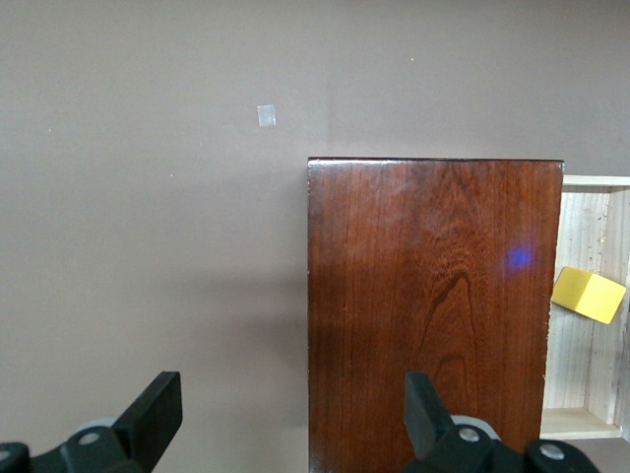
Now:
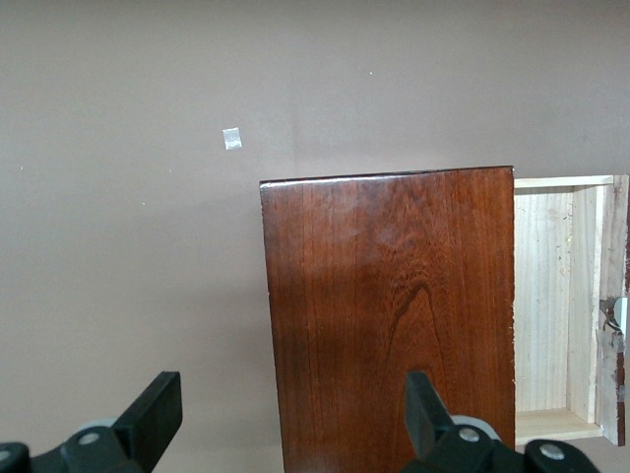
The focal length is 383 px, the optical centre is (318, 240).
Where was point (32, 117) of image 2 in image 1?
[64, 79]
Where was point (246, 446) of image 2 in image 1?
[257, 427]
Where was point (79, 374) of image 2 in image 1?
[94, 344]
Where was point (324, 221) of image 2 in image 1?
[370, 202]
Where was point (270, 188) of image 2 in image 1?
[318, 165]
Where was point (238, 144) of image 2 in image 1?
[272, 121]
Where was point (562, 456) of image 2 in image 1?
on the gripper
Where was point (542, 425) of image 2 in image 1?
[562, 423]
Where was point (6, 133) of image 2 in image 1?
[35, 93]
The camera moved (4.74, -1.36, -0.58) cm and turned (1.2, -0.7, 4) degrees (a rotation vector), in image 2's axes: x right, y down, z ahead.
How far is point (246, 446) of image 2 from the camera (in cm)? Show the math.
Match in image 1: (257, 427)
Lens distortion: small
Without the rotation = (257, 427) rotated by (-1.2, 0.7, -4) degrees = (275, 440)
Parallax in x = 275 - 246 = 29 px
Pixels from centre = 275 - 318 = -43 px
Depth = (focal length * move right - pixels from centre * move ahead) / parallax = (383 * 4.74 - (-43) * (-0.58)) / 29 = (1815.42 - 24.94) / 29 = 1790.48 / 29 = 61.7 cm
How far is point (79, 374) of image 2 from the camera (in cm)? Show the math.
Match in image 1: (94, 344)
Lens distortion: small
Without the rotation = (94, 344) rotated by (-1.2, 0.7, -4) degrees = (107, 367)
Parallax in x = 107 - 79 = 28 px
Pixels from centre = 107 - 318 = -211 px
Depth = (focal length * move right - pixels from centre * move ahead) / parallax = (383 * 4.74 - (-211) * (-0.58)) / 28 = (1815.42 - 122.38) / 28 = 1693.04 / 28 = 60.5 cm
